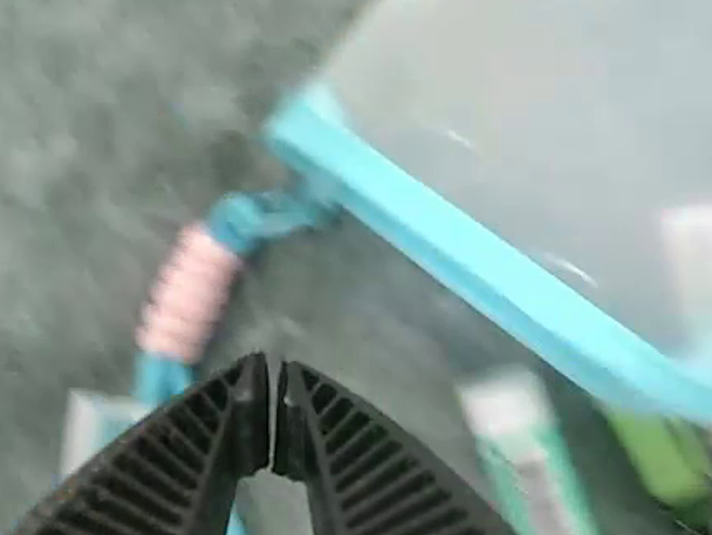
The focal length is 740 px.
Could you check if the pink bead at (184, 308) is closer to the camera than 10 cm?
A) Yes
B) No
Answer: B
Find the depth of the pouch at (616, 96).
A) 29.4 cm
B) 20.0 cm
Answer: B
Camera distance of the surface at (343, 343)?
A) 19.6 cm
B) 35.7 cm
Answer: A
I want to know how far the pouch at (616, 96) is from the surface at (227, 469).
A) 6.7 cm
B) 14.6 cm
Answer: B
What distance separates the surface at (227, 469) from the camera?
A) 11.0 cm
B) 5.4 cm
Answer: A
